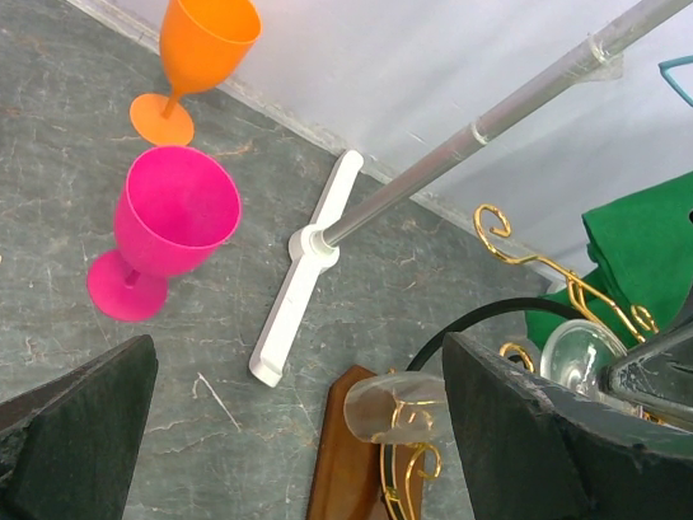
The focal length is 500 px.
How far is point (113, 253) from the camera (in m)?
0.472
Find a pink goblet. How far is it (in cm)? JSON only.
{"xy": [178, 210], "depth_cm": 41.3}
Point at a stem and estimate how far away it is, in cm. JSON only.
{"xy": [173, 101], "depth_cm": 53.7}
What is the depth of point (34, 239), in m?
0.441
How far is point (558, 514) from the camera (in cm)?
7.9
